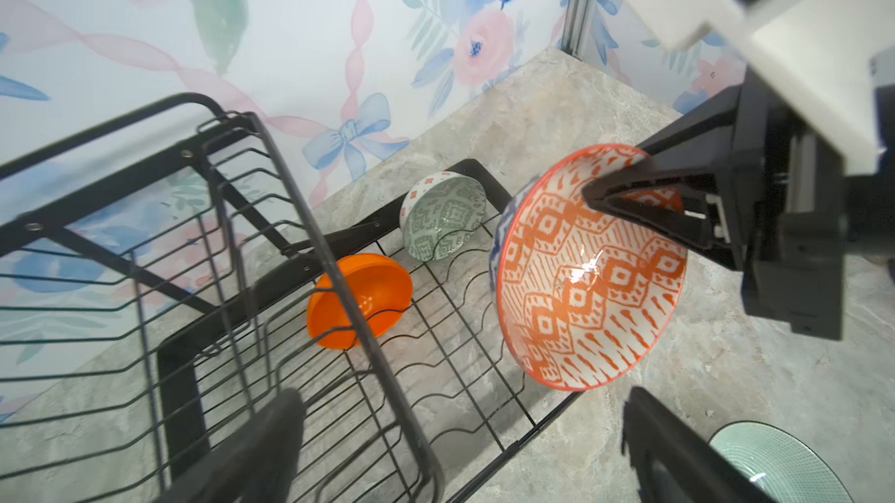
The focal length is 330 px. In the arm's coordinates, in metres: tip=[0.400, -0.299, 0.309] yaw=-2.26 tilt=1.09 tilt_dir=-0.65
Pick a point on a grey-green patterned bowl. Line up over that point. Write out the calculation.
Grey-green patterned bowl: at (761, 450)
Going straight down, the gripper lands at: (484, 451)
Error right in the image: about 0.246 m
Error up in the image: about -0.006 m
Image right, in the arm's axes = (cos(yaw), sin(yaw)) = (cos(-2.26), sin(-2.26)) = (-0.636, -0.772)
Image up, in the arm's axes = (-sin(yaw), cos(yaw)) = (0.772, -0.636)
Move = error right * image right + error up * image up = 0.246 * (-0.636, -0.772) + (-0.006) * (0.772, -0.636) = (-0.161, -0.186) m
New position = tip + move = (0.400, -0.299) + (-0.161, -0.186) = (0.239, -0.485) m
Length of the move = sqrt((-0.161)^2 + (-0.186)^2) = 0.246 m
Already lined up (within 0.02 m)? 0.246 >= 0.02, so no
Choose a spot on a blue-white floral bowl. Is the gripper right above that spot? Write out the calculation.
Blue-white floral bowl: at (518, 199)
Going straight down, the gripper lands at: (484, 451)
Error right in the image: about 0.029 m
Error up in the image: about 0.095 m
Image right, in the arm's axes = (cos(yaw), sin(yaw)) = (cos(-2.26), sin(-2.26)) = (-0.636, -0.772)
Image up, in the arm's axes = (-sin(yaw), cos(yaw)) = (0.772, -0.636)
Move = error right * image right + error up * image up = 0.029 * (-0.636, -0.772) + 0.095 * (0.772, -0.636) = (0.055, -0.083) m
New position = tip + move = (0.400, -0.299) + (0.055, -0.083) = (0.455, -0.382) m
Length of the move = sqrt(0.055^2 + (-0.083)^2) = 0.100 m
Lined up (within 0.02 m)? 0.100 >= 0.02, so no
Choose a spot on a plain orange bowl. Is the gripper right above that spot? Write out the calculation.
Plain orange bowl: at (378, 278)
Going straight down, the gripper lands at: (484, 451)
Error right in the image: about -0.107 m
Error up in the image: about 0.145 m
Image right, in the arm's axes = (cos(yaw), sin(yaw)) = (cos(-2.26), sin(-2.26)) = (-0.636, -0.772)
Image up, in the arm's axes = (-sin(yaw), cos(yaw)) = (0.772, -0.636)
Move = error right * image right + error up * image up = -0.107 * (-0.636, -0.772) + 0.145 * (0.772, -0.636) = (0.180, -0.010) m
New position = tip + move = (0.400, -0.299) + (0.180, -0.010) = (0.580, -0.309) m
Length of the move = sqrt(0.180^2 + (-0.010)^2) = 0.180 m
Lined up (within 0.02 m)? 0.180 >= 0.02, so no
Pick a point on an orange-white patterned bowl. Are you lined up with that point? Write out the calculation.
Orange-white patterned bowl: at (591, 274)
Going straight down, the gripper lands at: (484, 451)
Error right in the image: about 0.076 m
Error up in the image: about 0.079 m
Image right, in the arm's axes = (cos(yaw), sin(yaw)) = (cos(-2.26), sin(-2.26)) = (-0.636, -0.772)
Image up, in the arm's axes = (-sin(yaw), cos(yaw)) = (0.772, -0.636)
Move = error right * image right + error up * image up = 0.076 * (-0.636, -0.772) + 0.079 * (0.772, -0.636) = (0.013, -0.109) m
New position = tip + move = (0.400, -0.299) + (0.013, -0.109) = (0.413, -0.408) m
Length of the move = sqrt(0.013^2 + (-0.109)^2) = 0.110 m
Lined up (within 0.02 m)? 0.110 >= 0.02, so no
